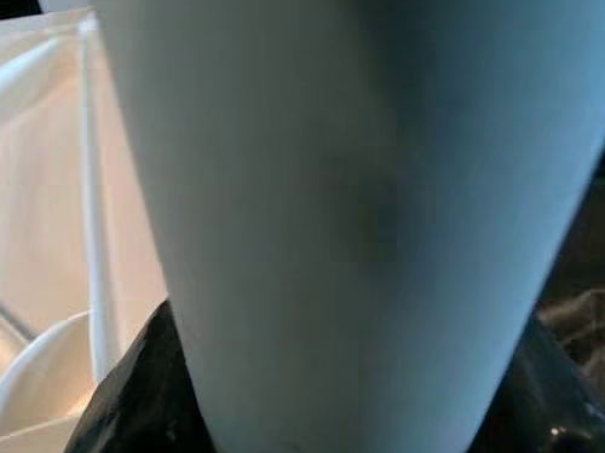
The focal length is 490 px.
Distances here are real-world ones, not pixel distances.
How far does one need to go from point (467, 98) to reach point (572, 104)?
0.45 inches

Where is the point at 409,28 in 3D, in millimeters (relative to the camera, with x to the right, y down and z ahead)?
(9, -16, 40)

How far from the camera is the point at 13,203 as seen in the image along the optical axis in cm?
23.4

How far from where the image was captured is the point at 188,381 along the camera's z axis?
63 millimetres

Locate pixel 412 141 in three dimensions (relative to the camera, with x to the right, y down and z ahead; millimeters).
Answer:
(10, -7, 44)

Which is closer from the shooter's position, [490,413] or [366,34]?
[366,34]

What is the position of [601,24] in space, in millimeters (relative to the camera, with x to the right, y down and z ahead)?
(25, -17, 42)

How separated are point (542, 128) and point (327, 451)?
0.130ft

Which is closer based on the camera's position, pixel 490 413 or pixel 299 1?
pixel 299 1

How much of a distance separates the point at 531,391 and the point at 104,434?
51mm

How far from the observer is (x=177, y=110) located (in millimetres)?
45

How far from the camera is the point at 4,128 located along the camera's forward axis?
29.9 centimetres

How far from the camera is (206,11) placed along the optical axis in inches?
1.57

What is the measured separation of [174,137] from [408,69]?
0.89 inches

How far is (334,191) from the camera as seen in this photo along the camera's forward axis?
4.6 centimetres

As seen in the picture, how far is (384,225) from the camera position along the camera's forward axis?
0.048 metres

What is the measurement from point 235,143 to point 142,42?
12mm

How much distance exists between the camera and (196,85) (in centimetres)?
4.3

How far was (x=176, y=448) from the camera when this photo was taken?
0.193 ft
